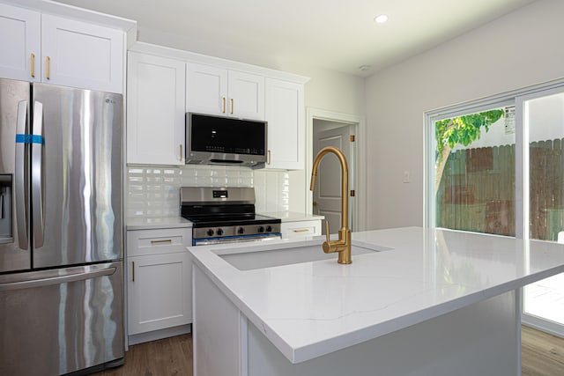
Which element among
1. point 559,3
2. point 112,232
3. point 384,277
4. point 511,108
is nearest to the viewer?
point 384,277

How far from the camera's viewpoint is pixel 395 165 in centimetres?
380

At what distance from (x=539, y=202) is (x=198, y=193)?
9.67 ft

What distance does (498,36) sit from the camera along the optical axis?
2734 mm

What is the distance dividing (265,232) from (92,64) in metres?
1.76

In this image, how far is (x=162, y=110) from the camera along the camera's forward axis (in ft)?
8.54

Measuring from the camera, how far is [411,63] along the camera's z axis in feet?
11.6

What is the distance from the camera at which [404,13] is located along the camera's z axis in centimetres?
264

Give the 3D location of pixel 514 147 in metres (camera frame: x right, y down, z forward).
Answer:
(2.05, -0.36, 2.75)

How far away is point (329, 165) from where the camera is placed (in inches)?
182

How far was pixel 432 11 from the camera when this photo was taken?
2.60 m

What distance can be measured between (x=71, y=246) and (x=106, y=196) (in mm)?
349

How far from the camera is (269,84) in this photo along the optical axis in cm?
309

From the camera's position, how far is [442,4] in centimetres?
252

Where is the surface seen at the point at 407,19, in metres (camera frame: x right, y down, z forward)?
(1.10, -1.48, 2.74)

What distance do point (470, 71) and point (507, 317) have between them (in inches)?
95.9

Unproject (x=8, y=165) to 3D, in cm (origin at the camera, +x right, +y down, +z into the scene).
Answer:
(-149, -12, 170)

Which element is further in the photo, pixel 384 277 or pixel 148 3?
pixel 148 3

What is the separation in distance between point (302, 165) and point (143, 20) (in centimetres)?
200

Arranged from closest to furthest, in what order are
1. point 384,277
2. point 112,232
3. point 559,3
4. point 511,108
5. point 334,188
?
point 384,277, point 112,232, point 559,3, point 511,108, point 334,188

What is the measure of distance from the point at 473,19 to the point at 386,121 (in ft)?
4.55

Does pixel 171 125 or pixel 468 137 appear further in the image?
pixel 468 137
